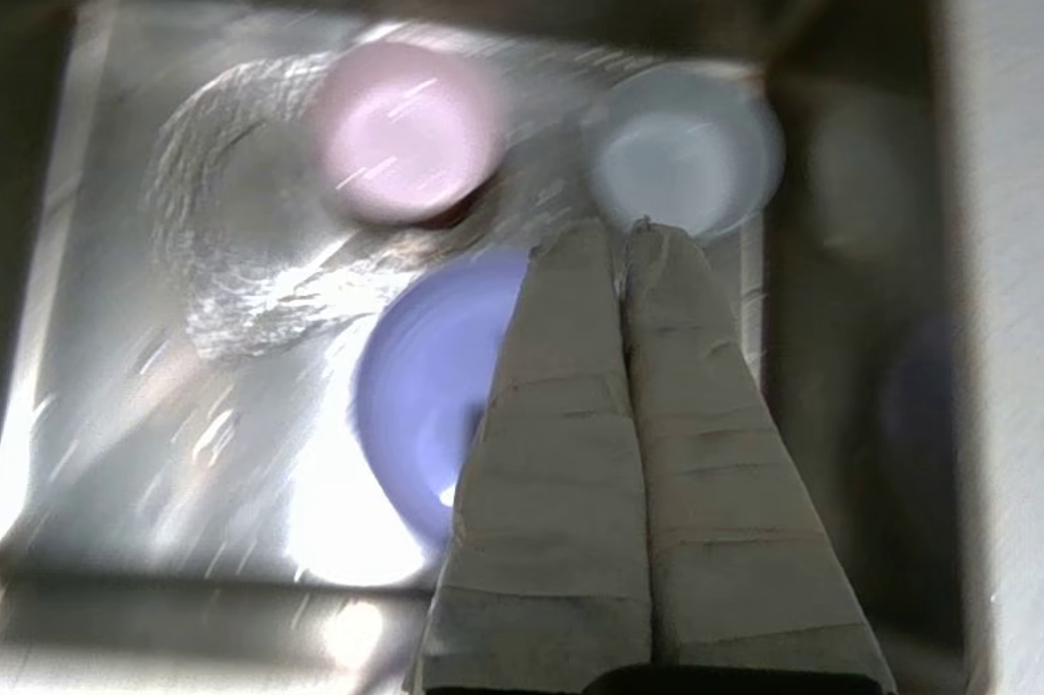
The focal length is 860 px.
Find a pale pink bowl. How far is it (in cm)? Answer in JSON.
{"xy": [399, 116], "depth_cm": 57.1}
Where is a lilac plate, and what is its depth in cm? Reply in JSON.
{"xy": [429, 358], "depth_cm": 54.7}
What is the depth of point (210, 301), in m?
0.56
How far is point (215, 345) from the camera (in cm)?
55.3
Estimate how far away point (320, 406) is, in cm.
54.3
